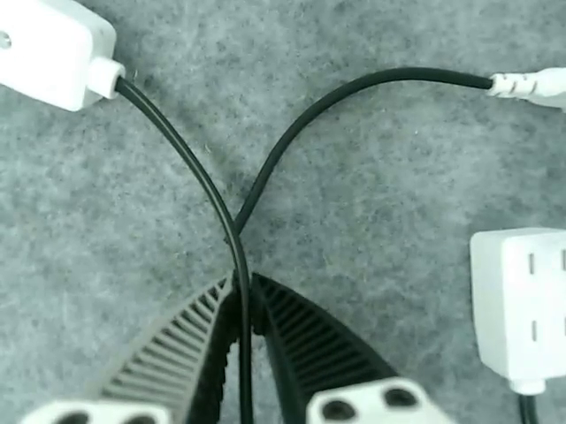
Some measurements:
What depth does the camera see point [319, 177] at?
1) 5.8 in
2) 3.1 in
1
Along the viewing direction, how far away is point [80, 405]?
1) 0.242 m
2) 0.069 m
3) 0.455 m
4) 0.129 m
2
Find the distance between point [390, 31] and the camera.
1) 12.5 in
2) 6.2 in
2
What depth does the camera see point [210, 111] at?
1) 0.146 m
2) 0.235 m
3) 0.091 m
1
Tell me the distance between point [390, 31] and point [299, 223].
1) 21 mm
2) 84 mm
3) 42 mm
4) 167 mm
2
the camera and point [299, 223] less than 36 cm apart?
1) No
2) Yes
2
